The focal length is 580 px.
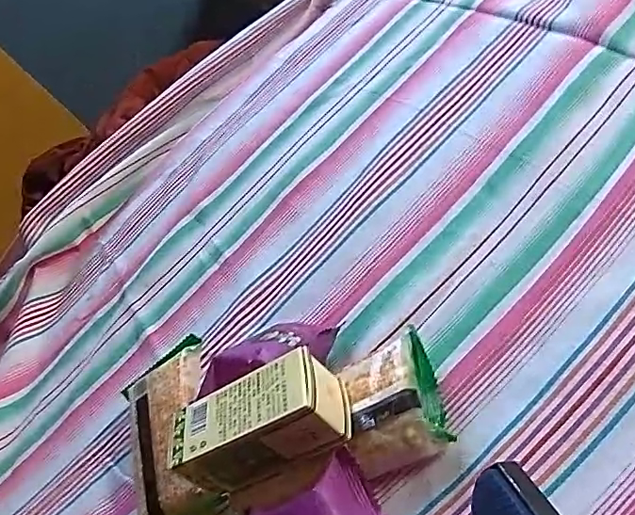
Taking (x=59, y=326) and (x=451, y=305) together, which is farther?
(x=59, y=326)

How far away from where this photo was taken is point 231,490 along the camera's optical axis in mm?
229

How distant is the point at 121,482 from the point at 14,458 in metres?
0.130

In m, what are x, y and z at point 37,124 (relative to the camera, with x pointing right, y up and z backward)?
(-0.471, 0.235, -0.891)

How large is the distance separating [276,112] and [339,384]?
0.892ft

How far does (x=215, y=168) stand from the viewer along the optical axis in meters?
0.441

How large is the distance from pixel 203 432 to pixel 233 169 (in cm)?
24.8

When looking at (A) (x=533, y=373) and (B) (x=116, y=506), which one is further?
(B) (x=116, y=506)

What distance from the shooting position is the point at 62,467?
333 mm

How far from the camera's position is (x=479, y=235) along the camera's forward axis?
271 mm

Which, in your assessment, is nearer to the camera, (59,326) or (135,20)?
(59,326)

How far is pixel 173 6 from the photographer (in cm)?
89.7

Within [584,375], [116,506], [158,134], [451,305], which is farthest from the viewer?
[158,134]

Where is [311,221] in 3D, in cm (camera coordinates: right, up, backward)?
(-0.3, 2.1, -34.5)

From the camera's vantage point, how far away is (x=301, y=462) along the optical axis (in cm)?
21.9

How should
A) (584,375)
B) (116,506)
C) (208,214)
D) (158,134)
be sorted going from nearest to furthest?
1. (584,375)
2. (116,506)
3. (208,214)
4. (158,134)

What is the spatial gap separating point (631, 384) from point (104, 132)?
63.6 centimetres

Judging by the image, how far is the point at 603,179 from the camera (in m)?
0.247

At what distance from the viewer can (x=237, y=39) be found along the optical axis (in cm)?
55.6

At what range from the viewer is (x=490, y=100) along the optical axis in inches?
12.68

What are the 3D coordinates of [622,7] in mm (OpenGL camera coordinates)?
(194, 155, -300)

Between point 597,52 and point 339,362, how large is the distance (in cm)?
22.9

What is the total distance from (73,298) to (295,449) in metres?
0.306
